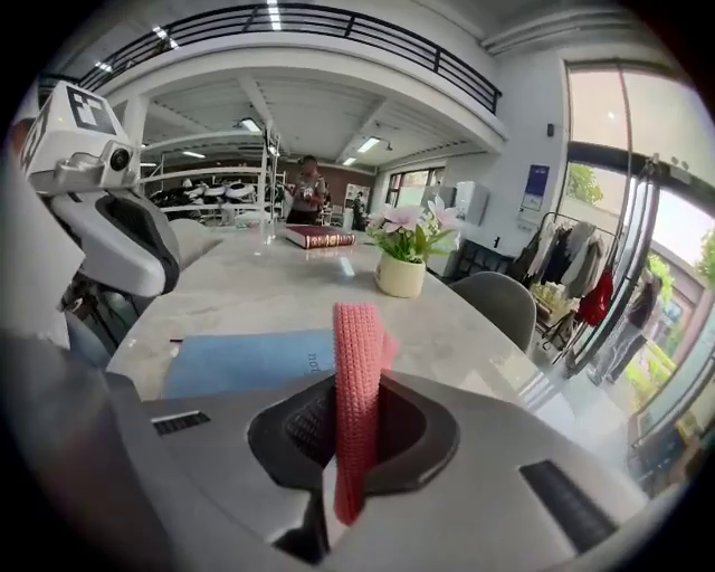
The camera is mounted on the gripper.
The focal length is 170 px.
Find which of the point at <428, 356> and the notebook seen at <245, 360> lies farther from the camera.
point at <428, 356>
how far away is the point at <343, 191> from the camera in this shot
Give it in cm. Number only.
527.5
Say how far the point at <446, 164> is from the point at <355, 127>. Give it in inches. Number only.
85.5
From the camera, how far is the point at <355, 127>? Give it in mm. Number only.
2903
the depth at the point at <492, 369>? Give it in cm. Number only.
20.7
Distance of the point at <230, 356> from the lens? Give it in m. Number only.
0.150
